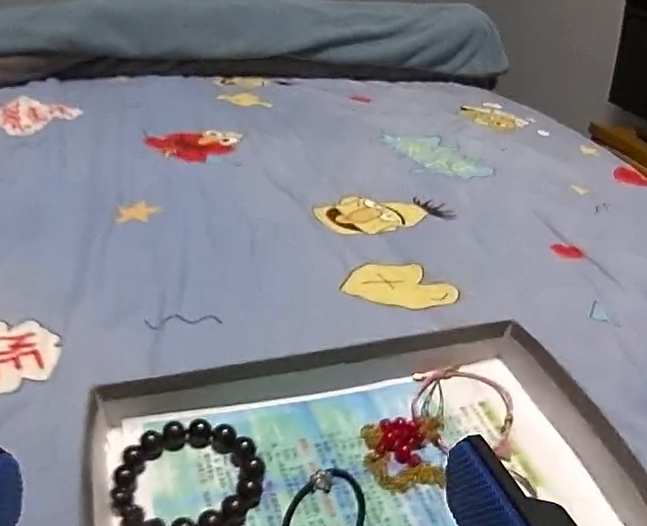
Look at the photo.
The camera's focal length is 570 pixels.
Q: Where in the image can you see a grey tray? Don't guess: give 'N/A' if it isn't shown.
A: <104, 516>
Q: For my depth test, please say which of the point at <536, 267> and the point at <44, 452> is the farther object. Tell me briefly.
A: The point at <536, 267> is further away.
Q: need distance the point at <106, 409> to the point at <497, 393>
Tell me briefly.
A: Roughly 26.0 cm in a straight line.
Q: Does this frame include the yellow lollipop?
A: no
